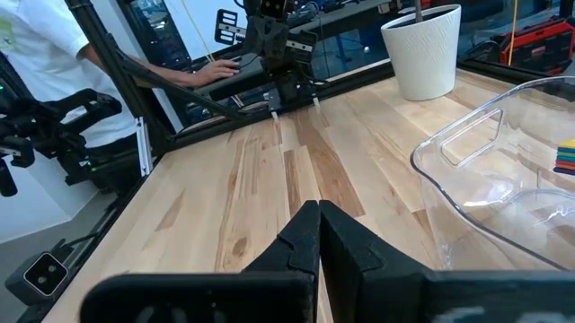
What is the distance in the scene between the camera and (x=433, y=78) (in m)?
0.521

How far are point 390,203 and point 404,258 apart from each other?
286mm

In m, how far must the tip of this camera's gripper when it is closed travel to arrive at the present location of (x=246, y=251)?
0.255

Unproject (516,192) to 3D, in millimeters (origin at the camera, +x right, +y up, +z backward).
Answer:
(224, -31, -290)

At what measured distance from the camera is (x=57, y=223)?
2.691m

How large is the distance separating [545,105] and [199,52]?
3.243 metres

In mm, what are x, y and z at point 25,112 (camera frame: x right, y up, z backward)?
(-635, 116, -684)

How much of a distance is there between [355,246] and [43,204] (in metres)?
3.401

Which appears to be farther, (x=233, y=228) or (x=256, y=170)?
(x=256, y=170)

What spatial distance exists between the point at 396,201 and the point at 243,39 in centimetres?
38.0

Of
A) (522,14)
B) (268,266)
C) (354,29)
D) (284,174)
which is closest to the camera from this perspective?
(268,266)

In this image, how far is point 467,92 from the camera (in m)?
0.513

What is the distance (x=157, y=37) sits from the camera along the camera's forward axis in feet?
10.231

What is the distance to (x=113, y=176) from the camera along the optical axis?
0.785 metres

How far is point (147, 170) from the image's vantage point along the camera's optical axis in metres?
0.674

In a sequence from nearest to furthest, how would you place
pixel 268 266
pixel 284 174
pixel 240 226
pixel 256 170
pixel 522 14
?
pixel 268 266 < pixel 240 226 < pixel 284 174 < pixel 256 170 < pixel 522 14

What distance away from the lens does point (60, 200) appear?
104.07 inches

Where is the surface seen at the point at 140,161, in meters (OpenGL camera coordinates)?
(-0.359, 0.001, -0.682)

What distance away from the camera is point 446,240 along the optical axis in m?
0.268

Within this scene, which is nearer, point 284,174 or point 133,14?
point 284,174

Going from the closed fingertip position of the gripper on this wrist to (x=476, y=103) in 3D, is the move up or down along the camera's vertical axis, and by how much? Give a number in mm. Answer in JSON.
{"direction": "up", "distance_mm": 113}

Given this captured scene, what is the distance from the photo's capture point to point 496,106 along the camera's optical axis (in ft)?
0.799

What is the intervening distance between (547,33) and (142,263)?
2847mm

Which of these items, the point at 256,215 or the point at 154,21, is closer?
the point at 256,215

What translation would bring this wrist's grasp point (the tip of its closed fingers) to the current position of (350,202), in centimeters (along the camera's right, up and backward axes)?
(6.0, -3.2, -24.9)

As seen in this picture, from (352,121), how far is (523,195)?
1.048 ft

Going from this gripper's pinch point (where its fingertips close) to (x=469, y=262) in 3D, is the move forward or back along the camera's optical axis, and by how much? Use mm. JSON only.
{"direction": "forward", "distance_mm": 133}
